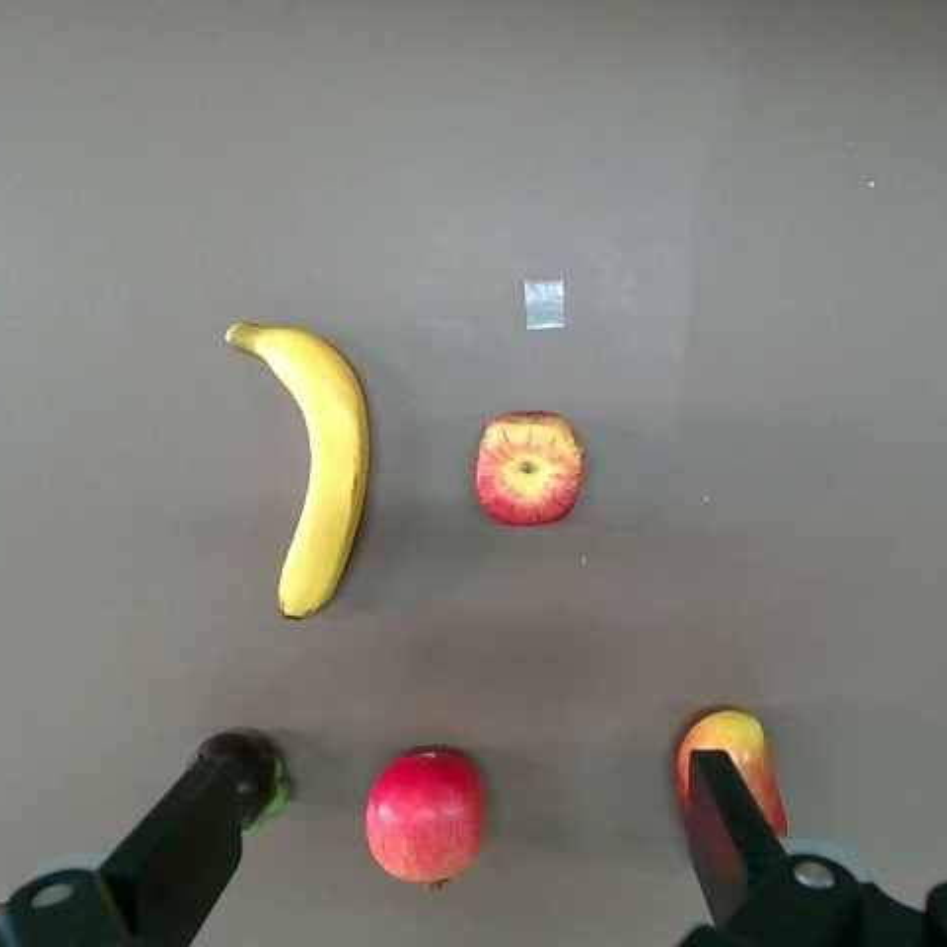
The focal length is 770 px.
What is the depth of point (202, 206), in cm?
48.0
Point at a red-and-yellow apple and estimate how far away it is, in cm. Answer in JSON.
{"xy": [732, 730], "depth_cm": 48.0}
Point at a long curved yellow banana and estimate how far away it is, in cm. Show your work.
Position in the image: (310, 369)
Endpoints: (286, 327), (338, 582)
Apparent size = √((338 - 286)² + (582 - 327)²) = 260 px
Physical size ≈ 16.3 cm
Distance from the camera = focal length × physical size / apparent size = 770 × 16.3 / 260 = 48.3 cm
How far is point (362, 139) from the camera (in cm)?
47.3
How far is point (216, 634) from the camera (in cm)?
51.6
